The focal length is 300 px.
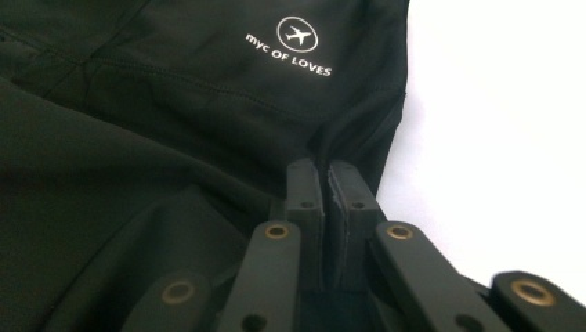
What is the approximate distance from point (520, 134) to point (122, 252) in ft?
0.615

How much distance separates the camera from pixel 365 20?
0.582ft

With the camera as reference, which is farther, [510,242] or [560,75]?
[560,75]

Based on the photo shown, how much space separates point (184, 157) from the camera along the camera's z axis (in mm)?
132

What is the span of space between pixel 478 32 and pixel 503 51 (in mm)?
20

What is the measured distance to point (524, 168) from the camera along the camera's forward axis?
144 mm

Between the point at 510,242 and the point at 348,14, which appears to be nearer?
the point at 510,242

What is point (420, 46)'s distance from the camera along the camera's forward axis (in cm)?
18.3

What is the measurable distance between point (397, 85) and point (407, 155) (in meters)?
0.034

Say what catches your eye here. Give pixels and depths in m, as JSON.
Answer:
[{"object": "shorts", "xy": [172, 125], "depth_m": 0.149}, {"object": "logo", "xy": [297, 35], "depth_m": 0.173}]

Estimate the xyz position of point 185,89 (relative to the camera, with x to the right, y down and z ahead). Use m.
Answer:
(-0.054, -0.039, 0.153)

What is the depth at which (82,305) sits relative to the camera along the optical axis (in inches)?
3.61

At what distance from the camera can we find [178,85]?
0.508 ft

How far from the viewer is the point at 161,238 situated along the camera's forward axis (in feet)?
0.359

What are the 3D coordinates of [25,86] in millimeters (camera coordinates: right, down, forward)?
(-146, -43, 163)

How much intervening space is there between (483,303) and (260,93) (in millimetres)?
128

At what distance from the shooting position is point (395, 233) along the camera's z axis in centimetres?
7.0

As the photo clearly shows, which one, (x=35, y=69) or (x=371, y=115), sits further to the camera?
(x=35, y=69)
